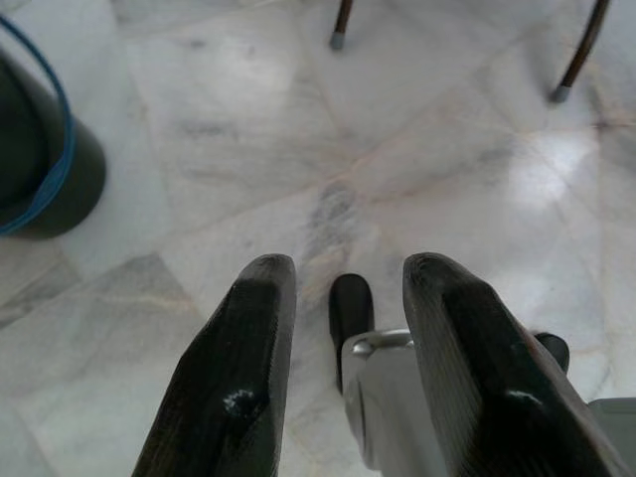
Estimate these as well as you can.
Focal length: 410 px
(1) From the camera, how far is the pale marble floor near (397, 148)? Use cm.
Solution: It's 70.8 cm away.
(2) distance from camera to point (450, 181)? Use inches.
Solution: That's 27.5 in.
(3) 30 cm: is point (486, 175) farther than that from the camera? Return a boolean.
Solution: True
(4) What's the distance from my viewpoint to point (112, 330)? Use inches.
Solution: I'd say 26.2 in.
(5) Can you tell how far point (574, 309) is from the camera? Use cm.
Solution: About 66.5 cm from the camera.
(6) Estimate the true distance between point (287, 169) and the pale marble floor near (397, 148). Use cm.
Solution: approx 19.8 cm
